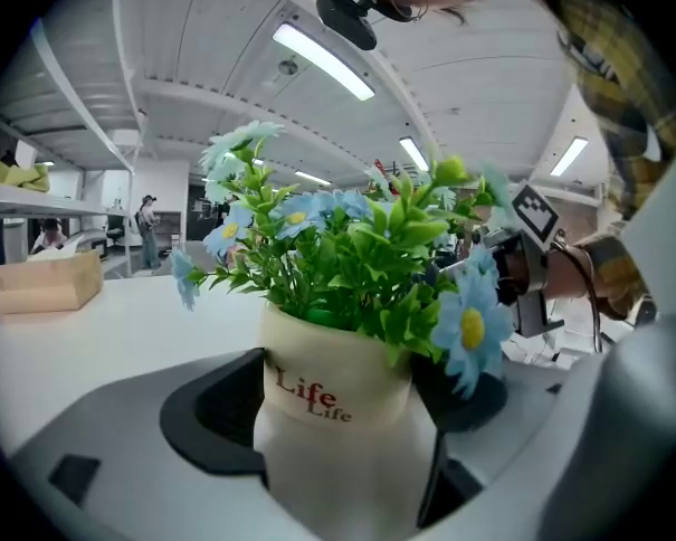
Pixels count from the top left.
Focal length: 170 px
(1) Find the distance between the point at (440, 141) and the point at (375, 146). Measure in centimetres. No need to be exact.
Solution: My estimate is 134 cm.
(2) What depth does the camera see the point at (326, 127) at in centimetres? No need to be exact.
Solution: 259 cm, roughly.
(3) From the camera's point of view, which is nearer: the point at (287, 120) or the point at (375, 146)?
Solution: That would be the point at (287, 120).
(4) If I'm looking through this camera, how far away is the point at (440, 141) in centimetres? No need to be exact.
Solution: 235 cm or so.
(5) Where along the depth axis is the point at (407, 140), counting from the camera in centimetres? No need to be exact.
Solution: It's roughly 214 cm from the lens.
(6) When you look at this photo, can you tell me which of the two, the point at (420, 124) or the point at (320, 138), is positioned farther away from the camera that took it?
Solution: The point at (320, 138) is further away.
